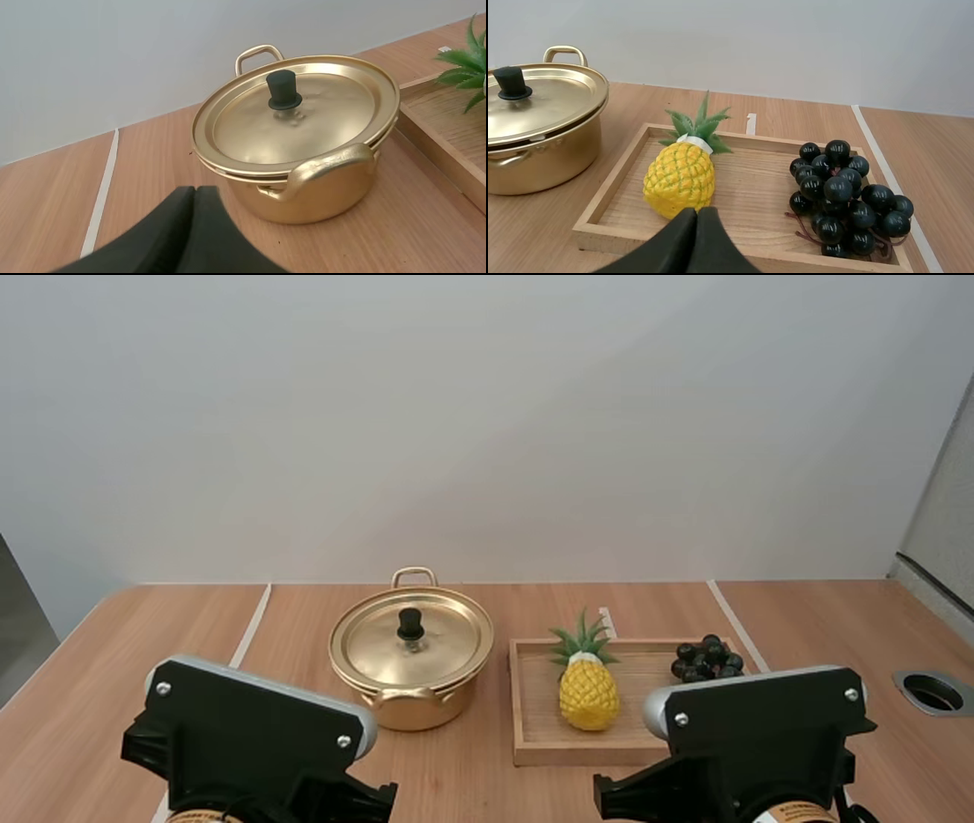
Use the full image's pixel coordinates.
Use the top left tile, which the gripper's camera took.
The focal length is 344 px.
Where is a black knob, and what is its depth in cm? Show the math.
Location: (282, 90)
Endpoints: (281, 69), (285, 110)
Apparent size = √((285 - 281)² + (110 - 69)²) = 41 px
Real size ≈ 3.2 cm
Depth = focal length · real size / apparent size = 344 · 3.2 / 41 = 26.8 cm
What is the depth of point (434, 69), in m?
0.404
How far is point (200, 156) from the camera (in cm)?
26.1
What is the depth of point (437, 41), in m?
0.458
